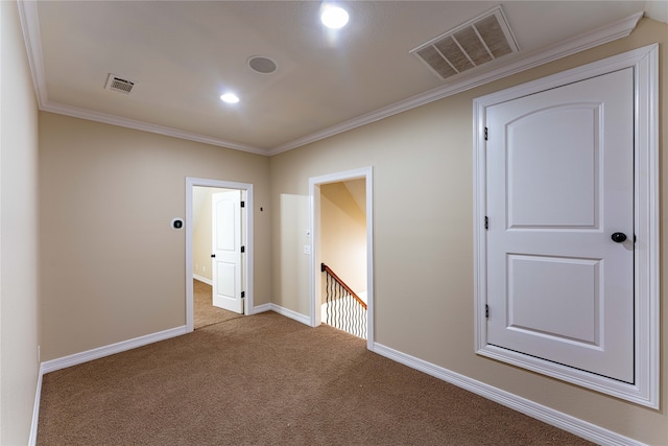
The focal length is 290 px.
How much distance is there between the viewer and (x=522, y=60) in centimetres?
209

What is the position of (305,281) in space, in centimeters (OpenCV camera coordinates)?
(-41, 83, 409)

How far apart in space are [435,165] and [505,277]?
110cm

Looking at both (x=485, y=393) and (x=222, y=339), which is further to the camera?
(x=222, y=339)

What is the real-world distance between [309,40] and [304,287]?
3.08 m

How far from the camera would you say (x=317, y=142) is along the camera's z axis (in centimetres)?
385

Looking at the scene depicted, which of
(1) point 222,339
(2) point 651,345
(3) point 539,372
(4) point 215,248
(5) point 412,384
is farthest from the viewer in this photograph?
(4) point 215,248

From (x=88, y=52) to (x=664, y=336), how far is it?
4036 mm

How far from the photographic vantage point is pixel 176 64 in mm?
2135

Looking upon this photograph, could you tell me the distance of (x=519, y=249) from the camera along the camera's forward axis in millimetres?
2162

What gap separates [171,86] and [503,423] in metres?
3.66

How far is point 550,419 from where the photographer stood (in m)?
2.00

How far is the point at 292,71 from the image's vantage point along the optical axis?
225 centimetres

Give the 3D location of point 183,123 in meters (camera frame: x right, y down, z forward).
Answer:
(-1.77, -1.16, 3.39)

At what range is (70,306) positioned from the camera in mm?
2895

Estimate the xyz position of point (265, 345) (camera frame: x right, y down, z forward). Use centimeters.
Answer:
(-79, 141, 334)

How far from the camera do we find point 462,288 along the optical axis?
245cm

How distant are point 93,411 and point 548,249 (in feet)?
11.7

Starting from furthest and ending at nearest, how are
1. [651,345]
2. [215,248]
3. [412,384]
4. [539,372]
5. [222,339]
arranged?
[215,248] → [222,339] → [412,384] → [539,372] → [651,345]

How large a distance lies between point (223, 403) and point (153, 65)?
2.65 metres

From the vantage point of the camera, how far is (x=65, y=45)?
1909mm

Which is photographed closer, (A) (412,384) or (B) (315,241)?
(A) (412,384)
